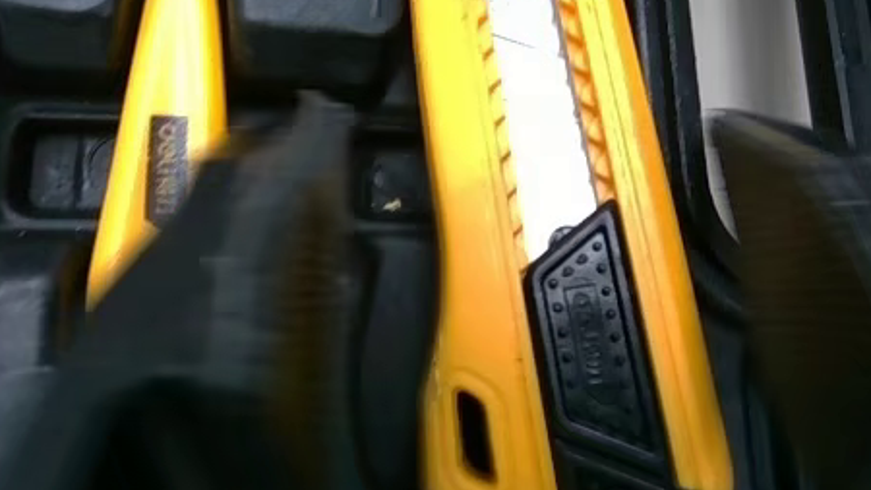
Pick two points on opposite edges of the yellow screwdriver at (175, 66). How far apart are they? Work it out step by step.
Actual size ≈ 1.2 cm
Edge pixels: (134, 58), (223, 76)
Apparent size = sqrt((223 - 134)^2 + (76 - 58)^2) = 91 px
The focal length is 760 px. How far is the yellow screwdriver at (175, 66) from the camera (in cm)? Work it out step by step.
Depth = focal length * actual size / apparent size = 760 * 1.2 / 91 = 10.0 cm
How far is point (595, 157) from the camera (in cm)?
10.3
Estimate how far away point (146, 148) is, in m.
0.096
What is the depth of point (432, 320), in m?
0.103
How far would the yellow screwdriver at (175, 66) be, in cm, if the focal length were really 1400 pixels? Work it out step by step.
Depth = focal length * actual size / apparent size = 1400 * 1.2 / 91 = 18.5 cm
